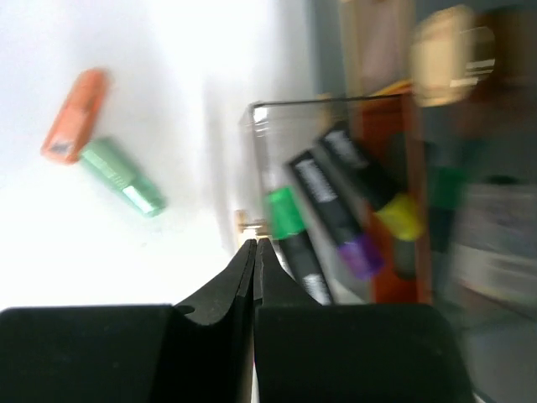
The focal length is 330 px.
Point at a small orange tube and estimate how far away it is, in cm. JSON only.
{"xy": [70, 133], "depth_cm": 28.1}
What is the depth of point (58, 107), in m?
0.288
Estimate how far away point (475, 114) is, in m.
0.144
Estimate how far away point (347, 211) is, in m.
0.240
